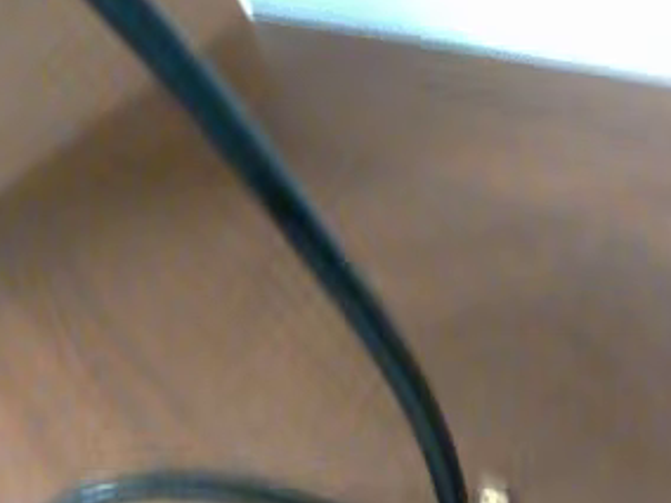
In this photo, does the spot at (x=594, y=171) lie less than 80 centimeters from the point the shot was taken from? Answer yes or no.
=> yes
Could you estimate how far the spot at (x=473, y=199) is from the camera (cm)? Round it.
=> 51 centimeters
What is the distance between the camera and the spot at (x=24, y=348) (cm)? Round it.
=> 59 centimeters
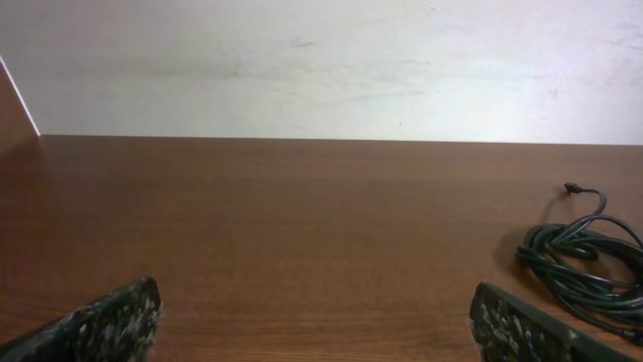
In this photo, does the spot at (x=200, y=107) lie less than 130 centimeters from the point the shot was taken from? Answer yes or no.
=> yes
Could you estimate how far the spot at (x=366, y=283) is from the camera (cm)? Round it.
=> 32 centimeters
What is the distance between the camera and the spot at (x=350, y=142) (cm)? Round it.
=> 62 centimeters
